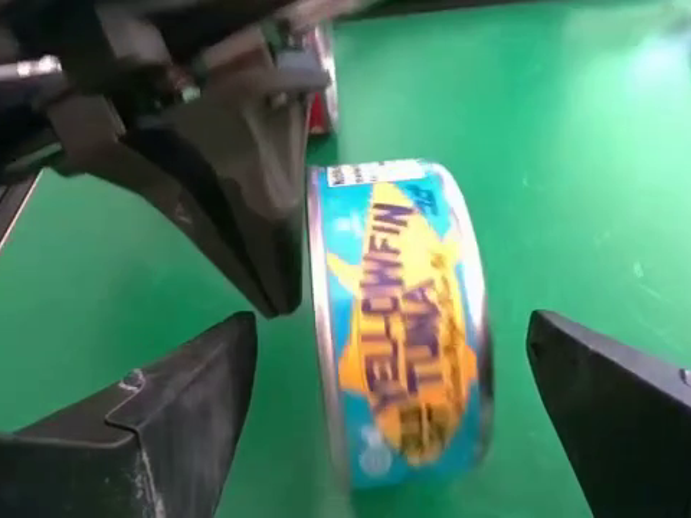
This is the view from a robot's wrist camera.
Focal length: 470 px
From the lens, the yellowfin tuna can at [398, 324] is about 9.8 cm away.
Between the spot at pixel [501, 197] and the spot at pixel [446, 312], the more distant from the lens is the spot at pixel [501, 197].
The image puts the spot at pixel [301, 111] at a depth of 15.5 cm.
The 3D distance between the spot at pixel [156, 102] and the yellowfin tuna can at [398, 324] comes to 9.3 cm.
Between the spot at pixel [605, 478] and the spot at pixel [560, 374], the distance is 2.0 cm.
